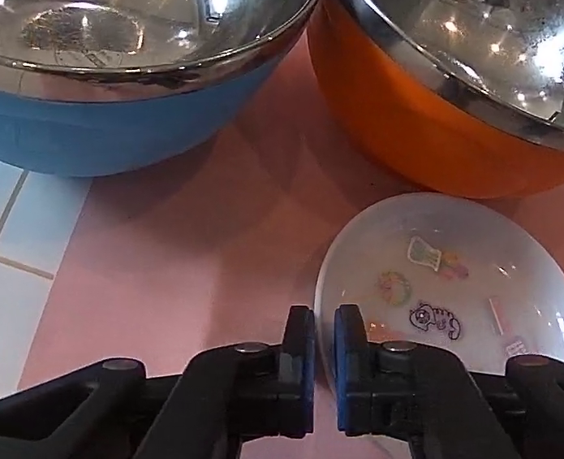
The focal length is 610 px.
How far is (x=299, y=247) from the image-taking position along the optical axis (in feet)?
0.610

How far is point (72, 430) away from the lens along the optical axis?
0.075m

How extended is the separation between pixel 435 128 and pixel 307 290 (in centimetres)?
6.0

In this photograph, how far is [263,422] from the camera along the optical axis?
0.100 meters

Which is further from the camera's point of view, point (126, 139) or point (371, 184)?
point (371, 184)

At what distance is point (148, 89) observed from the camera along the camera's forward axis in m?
0.118

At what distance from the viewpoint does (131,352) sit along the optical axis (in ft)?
0.503

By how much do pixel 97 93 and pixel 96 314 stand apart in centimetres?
6.6

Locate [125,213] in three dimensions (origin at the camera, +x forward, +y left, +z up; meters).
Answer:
(0.175, 0.046, 0.004)

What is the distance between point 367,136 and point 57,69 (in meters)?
0.103

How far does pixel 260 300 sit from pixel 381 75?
0.233 feet

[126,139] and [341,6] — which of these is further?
[341,6]

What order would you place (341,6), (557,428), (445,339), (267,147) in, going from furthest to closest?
(267,147) > (445,339) > (341,6) > (557,428)

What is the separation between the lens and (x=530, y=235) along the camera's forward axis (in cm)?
19.9

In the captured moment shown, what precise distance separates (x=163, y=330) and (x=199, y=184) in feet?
0.164

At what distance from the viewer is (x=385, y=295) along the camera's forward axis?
0.598 feet

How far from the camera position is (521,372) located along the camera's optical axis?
0.094 meters

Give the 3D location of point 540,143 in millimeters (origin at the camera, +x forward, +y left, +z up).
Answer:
(151, -69, 22)

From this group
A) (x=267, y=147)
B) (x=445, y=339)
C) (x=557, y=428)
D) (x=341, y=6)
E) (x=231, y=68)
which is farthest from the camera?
(x=267, y=147)

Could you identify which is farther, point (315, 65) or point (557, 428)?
point (315, 65)

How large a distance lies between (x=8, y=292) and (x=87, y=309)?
0.022m

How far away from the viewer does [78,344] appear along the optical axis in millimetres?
150

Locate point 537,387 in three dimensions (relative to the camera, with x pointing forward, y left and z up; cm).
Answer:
(8.8, -4.0, -2.6)
